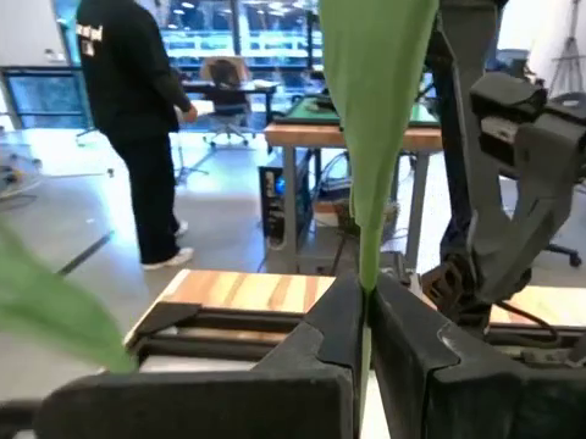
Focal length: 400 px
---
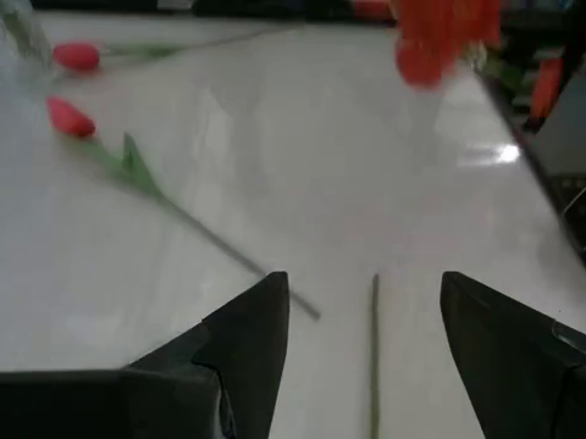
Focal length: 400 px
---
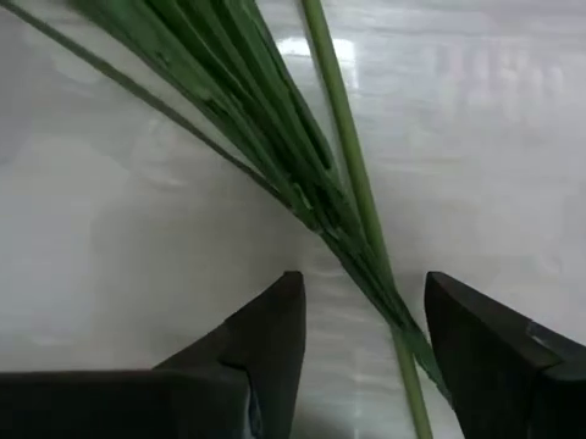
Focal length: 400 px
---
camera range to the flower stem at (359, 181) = 10.1 centimetres.
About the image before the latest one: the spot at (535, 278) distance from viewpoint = 30.2 centimetres.
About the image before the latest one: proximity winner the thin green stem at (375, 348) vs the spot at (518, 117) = The thin green stem at (375, 348).
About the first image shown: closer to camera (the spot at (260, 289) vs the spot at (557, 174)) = The spot at (557, 174).
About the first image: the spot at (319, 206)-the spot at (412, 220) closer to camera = The spot at (412, 220).
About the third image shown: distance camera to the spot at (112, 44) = 9.5 centimetres.
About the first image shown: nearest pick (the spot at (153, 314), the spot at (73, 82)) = The spot at (153, 314).
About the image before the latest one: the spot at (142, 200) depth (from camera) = 36.0 centimetres.
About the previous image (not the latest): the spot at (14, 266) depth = 31.4 centimetres.
